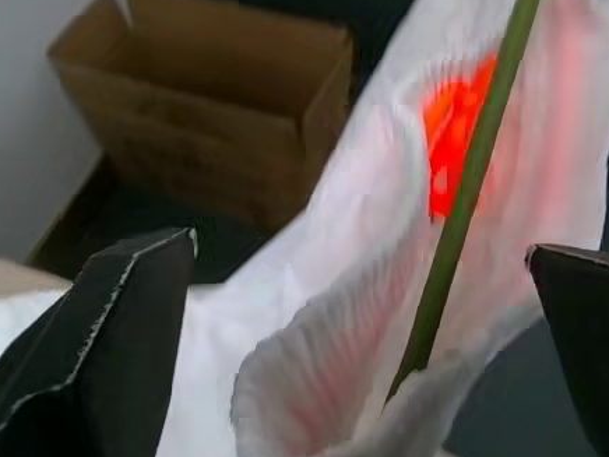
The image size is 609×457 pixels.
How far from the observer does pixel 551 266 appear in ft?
0.32

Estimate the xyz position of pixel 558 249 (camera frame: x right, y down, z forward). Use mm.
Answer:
(46, 4, 98)

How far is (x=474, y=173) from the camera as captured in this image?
0.11 m

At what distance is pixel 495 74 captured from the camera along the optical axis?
0.12 m

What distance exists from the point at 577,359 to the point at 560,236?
1.49 inches

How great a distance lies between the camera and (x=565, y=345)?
0.09 metres

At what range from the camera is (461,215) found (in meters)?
0.11

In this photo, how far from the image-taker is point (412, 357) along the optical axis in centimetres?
9.9

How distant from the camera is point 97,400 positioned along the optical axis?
0.06m

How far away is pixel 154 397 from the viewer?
80 mm

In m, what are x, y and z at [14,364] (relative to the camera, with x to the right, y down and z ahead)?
(-0.033, 0.015, 0.064)

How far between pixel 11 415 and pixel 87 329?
0.040 feet

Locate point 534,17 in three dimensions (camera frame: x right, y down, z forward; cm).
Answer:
(5.2, -4.7, 12.1)

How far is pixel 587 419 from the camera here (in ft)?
0.27
